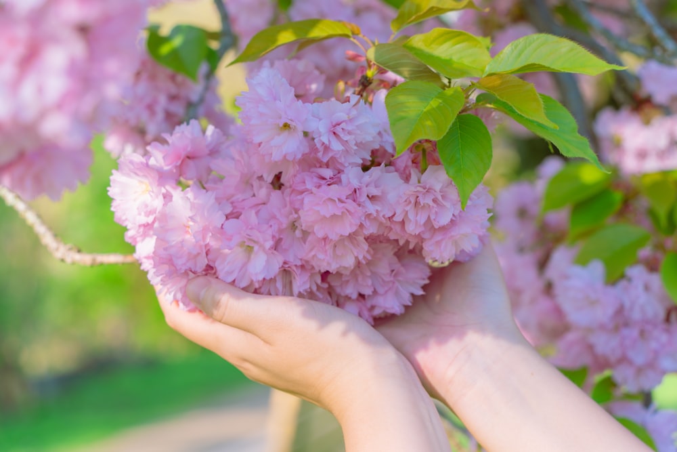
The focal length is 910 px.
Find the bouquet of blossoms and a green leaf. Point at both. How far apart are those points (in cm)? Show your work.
Bouquet of blossoms: at (296, 201), depth ≈ 58.9 cm
Green leaf: at (547, 57), depth ≈ 54.6 cm
Offset in the image plane ≈ 17.5 cm
Depth offset = 58.9 − 54.6 = 4.3 cm
Distance = √(offset in the image plane² + depth offset²) = √(17.5² + 4.3²) = 18.0 cm
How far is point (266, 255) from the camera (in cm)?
59.2
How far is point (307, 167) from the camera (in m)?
0.60
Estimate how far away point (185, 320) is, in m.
0.67
